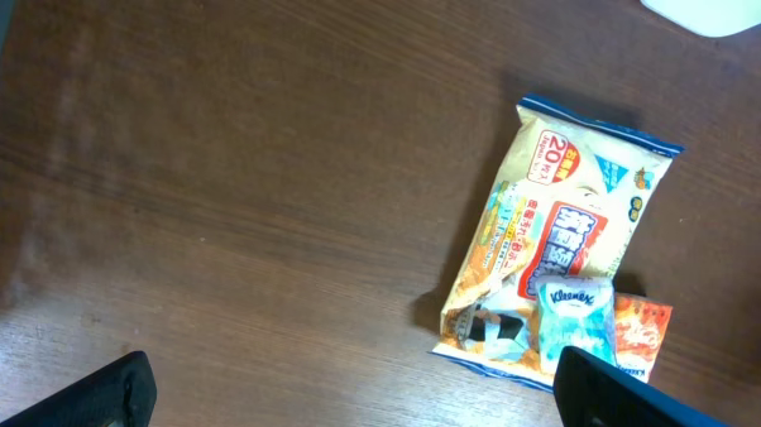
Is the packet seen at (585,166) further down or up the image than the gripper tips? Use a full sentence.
In the image, the packet seen at (585,166) appears further up.

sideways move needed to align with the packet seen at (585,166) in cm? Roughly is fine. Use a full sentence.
The lateral move that lines the hand up with the packet seen at (585,166) is 18 cm to the right.

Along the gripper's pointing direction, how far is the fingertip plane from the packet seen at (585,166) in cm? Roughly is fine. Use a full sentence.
Counting only the direction the gripper points, the packet seen at (585,166) is ahead of the jaw tips by 23 cm.

